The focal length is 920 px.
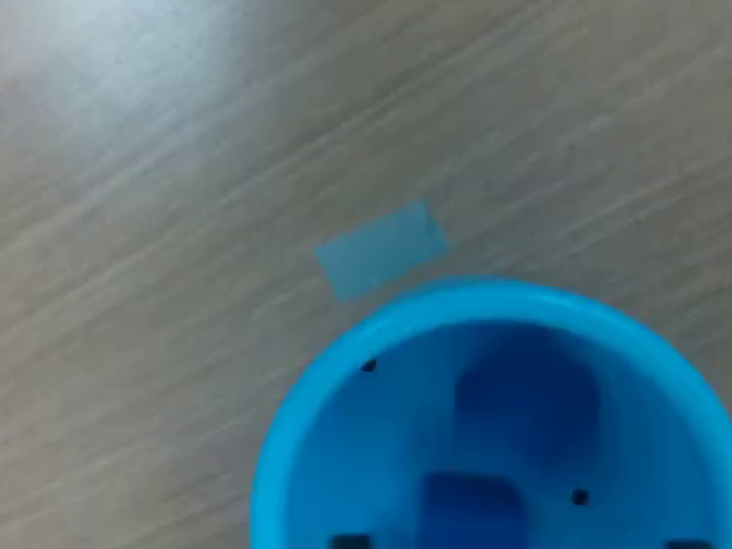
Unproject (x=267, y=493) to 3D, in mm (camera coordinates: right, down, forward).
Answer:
(-20, 45, 189)

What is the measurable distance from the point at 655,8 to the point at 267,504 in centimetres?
15.7

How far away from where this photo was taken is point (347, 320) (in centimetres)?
25.6

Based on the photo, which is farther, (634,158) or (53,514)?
(53,514)

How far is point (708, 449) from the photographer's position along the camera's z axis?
0.18 meters

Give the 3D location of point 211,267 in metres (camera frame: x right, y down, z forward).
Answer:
(-0.043, -0.002, 0.256)

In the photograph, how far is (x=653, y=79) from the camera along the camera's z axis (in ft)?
0.80

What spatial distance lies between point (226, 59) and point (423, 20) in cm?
5.3

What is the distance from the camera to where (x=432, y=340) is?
0.25 m

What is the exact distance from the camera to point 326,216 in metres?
0.25

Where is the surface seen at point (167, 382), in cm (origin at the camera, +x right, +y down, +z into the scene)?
(-5.6, 3.1, 26.1)

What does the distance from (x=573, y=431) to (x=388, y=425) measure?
0.05 m

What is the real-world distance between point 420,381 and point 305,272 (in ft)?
0.14

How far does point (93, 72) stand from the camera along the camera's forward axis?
9.77 inches

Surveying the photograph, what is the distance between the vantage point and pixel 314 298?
0.26 m

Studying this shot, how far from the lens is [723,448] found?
18.0 cm

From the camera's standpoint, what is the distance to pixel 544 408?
9.92 inches

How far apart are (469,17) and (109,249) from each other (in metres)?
0.12

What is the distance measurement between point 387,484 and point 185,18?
136mm

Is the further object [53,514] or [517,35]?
[53,514]
